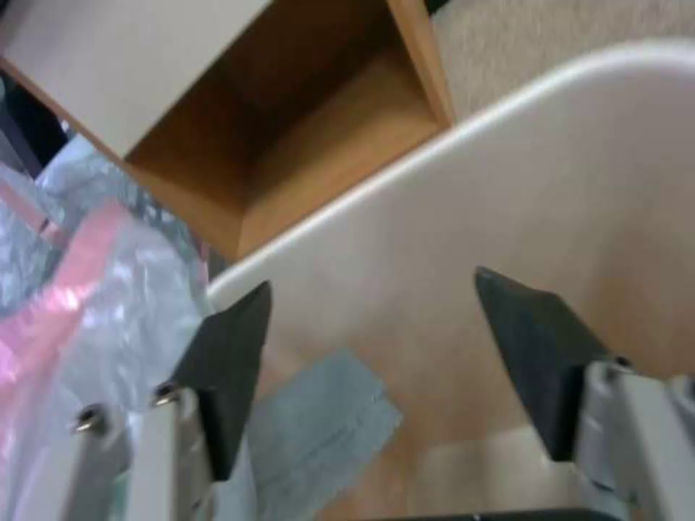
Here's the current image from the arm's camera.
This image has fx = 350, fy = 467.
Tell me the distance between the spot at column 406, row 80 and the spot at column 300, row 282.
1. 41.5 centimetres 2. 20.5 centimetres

1.

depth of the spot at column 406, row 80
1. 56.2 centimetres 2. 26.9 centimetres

1.

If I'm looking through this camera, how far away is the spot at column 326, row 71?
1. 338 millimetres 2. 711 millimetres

2.

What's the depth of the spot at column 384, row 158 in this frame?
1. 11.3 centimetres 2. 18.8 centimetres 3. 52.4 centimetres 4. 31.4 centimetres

3.

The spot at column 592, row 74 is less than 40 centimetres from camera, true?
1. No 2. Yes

2.

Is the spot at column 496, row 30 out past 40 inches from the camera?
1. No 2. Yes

1.

